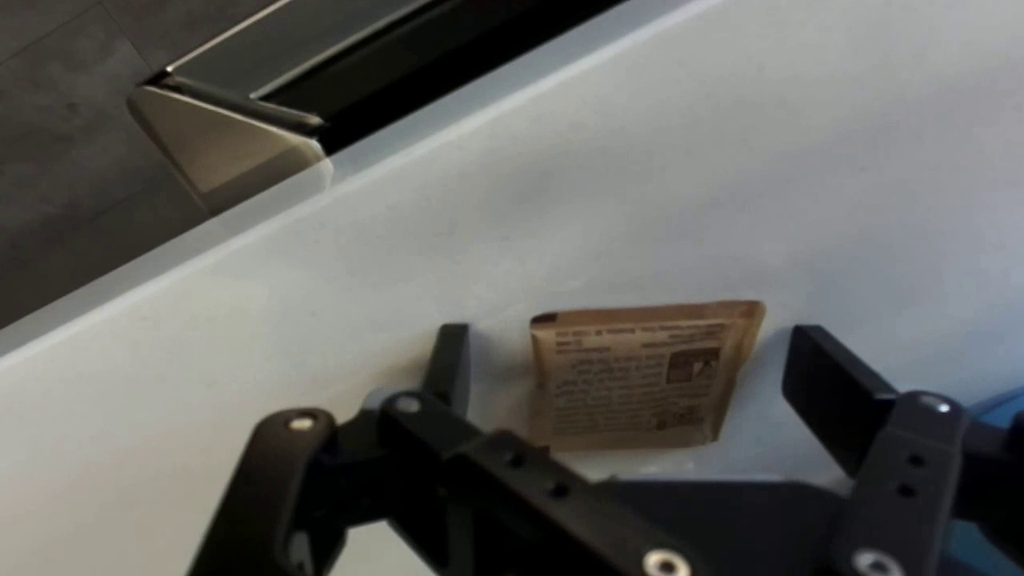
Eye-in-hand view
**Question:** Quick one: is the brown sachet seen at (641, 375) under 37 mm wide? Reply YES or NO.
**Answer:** NO.

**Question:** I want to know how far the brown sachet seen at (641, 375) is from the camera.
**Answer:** 153 mm.

